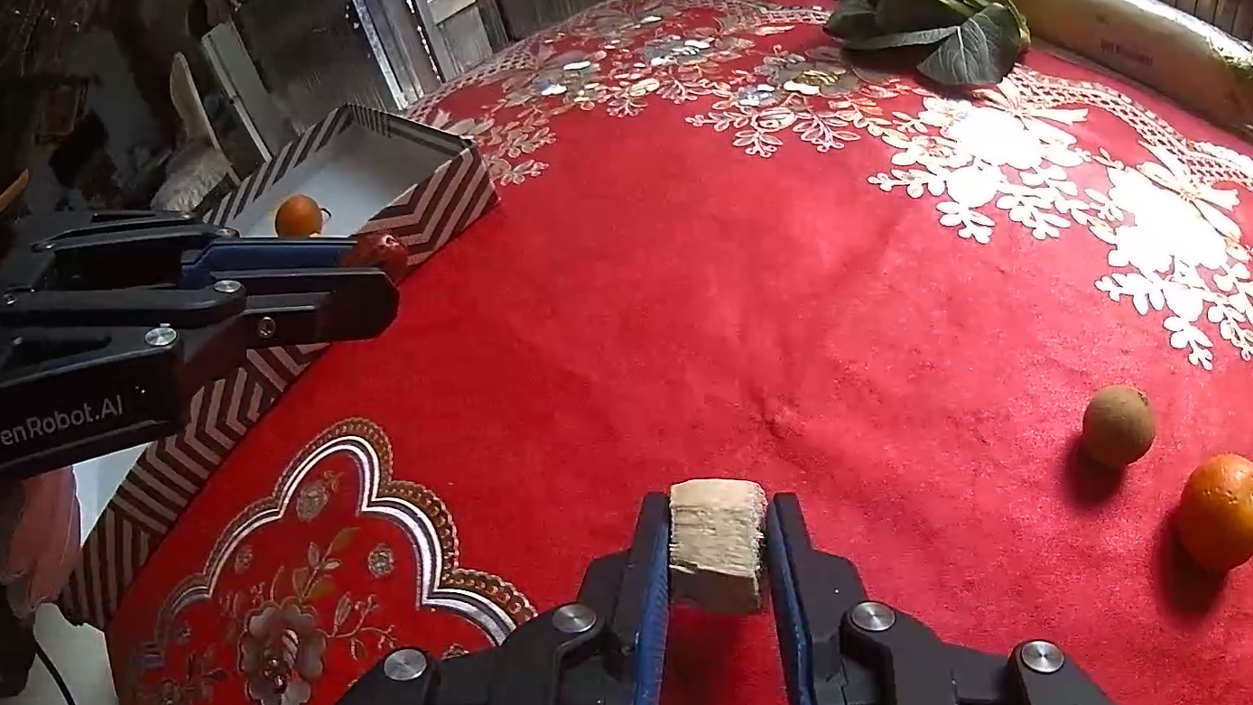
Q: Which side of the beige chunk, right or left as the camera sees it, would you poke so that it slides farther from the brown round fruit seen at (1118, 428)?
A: Right.
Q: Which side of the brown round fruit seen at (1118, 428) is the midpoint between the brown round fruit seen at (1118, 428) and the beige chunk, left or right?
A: Left.
